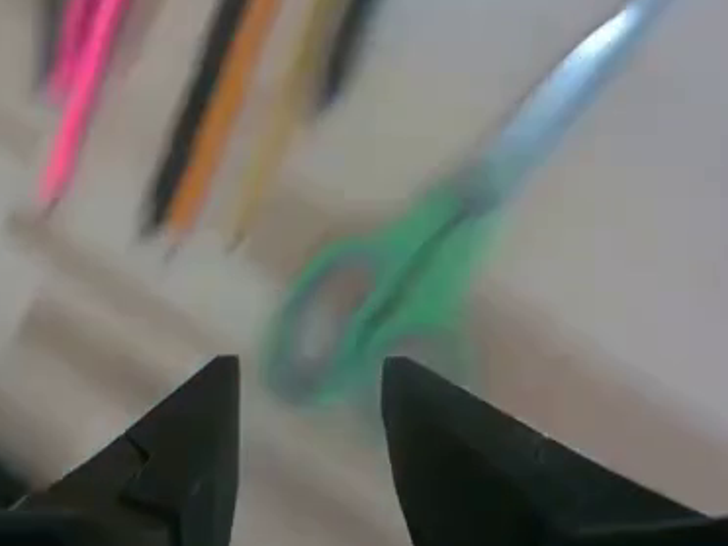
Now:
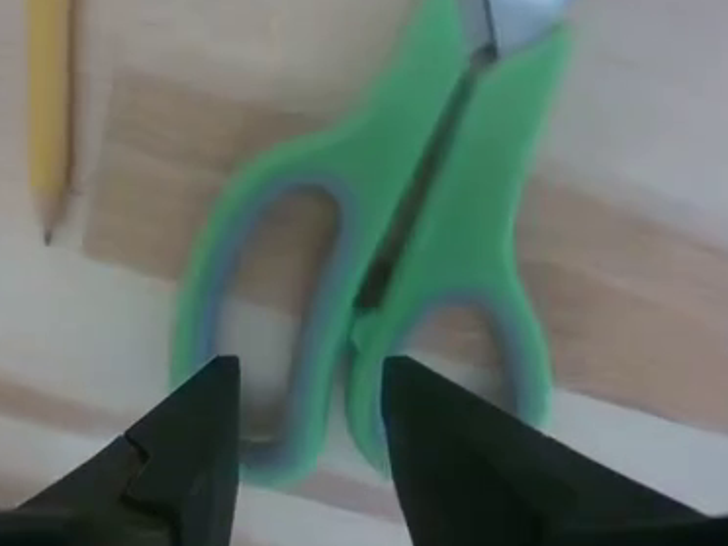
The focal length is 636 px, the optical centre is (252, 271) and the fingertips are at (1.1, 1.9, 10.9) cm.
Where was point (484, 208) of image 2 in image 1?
[445, 289]
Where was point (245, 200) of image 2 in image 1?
[328, 256]
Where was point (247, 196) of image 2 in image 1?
[329, 254]
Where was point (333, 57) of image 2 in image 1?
[385, 202]
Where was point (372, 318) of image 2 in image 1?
[382, 330]
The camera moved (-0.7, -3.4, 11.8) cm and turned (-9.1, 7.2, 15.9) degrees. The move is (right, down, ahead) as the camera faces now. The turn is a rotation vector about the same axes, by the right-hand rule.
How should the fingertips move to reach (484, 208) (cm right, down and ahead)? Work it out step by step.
In image 1: (445, 289)
Lens distortion: small
With the camera's turn undone = (445, 289) rotated by (9.1, -7.2, -15.9) degrees = (347, 148)
Disparity in x = 347 - 484 = -137 px
Pixels from centre = 347 - 252 = 95 px
Depth = (focal length · move right - pixels from centre · move ahead) / disparity = (636 · (-0.7) - 95 · 11.8) / (-137) = (-445.2 - 1121) / (-137) = -1566.2 / (-137) = 11.4 cm
Right of the camera = (x - centre x) · depth / focal length = (484 - 252) · 11.4 / 636 = 4.2 cm
Down from the camera = (y - centre y) · depth / focal length = (208 - 271) · 11.4 / 636 = -1.1 cm
Offset = (right, down, depth) - fingertips = (4.2, -1.1, 11.4) - (1.1, 1.9, 10.9) = (3.1, -3.0, 0.5) cm
Between the fingers? no
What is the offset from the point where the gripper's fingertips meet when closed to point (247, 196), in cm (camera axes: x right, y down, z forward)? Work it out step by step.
In image 1: (329, 254)
Lens distortion: too large to triangulate
Depth by eye ≈ 11.3 cm
Right of the camera = (x - centre x) · depth / focal length = (247 - 252) · 11.3 / 636 = -0.1 cm
Down from the camera = (y - centre y) · depth / focal length = (196 - 271) · 11.3 / 636 = -1.3 cm
Offset = (right, down, depth) - fingertips = (-0.1, -1.3, 11.3) - (1.1, 1.9, 10.9) = (-1.2, -3.2, 0.4) cm
Between the fingers? no
